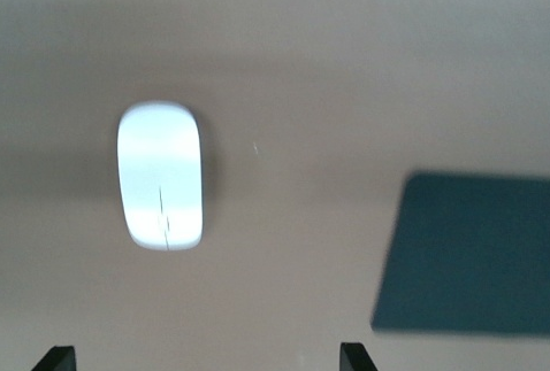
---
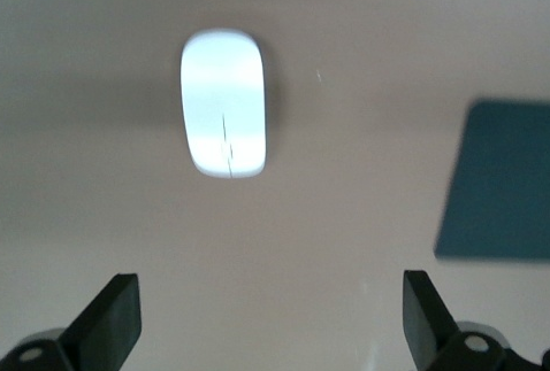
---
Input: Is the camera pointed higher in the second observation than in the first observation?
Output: no
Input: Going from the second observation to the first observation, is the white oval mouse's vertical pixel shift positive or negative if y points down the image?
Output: positive
